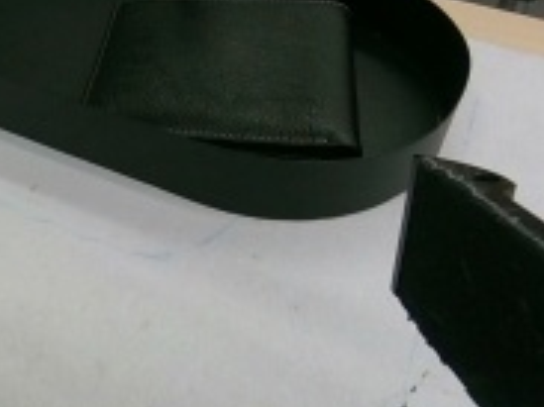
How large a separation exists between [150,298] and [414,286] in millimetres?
115

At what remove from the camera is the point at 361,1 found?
0.334 meters

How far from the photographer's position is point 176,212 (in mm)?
241

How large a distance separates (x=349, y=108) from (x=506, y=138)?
0.073 m

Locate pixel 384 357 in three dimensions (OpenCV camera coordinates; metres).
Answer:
(0.034, 0.048, 0.211)

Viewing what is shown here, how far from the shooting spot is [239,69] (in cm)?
28.0

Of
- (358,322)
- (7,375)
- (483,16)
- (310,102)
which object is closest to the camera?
(7,375)

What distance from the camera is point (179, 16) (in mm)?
305

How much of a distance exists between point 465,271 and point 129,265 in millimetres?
140

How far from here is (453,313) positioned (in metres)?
0.105

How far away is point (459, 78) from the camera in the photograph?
282 millimetres

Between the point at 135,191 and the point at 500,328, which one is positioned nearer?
the point at 500,328

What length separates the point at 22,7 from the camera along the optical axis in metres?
0.325

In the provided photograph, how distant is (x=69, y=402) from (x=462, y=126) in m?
0.204

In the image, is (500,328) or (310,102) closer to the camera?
(500,328)

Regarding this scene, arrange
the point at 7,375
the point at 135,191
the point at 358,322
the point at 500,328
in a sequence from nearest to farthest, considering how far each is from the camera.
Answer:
the point at 500,328 → the point at 7,375 → the point at 358,322 → the point at 135,191

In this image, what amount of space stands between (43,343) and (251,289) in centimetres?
7.2

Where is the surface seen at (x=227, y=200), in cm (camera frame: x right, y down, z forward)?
(-1.7, -0.1, 24.1)

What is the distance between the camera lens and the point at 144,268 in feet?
0.721

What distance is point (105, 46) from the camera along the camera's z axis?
29.0 cm

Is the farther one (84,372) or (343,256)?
(343,256)

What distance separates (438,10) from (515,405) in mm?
242

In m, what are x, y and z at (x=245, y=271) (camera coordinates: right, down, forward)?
(-0.010, 0.024, 0.226)
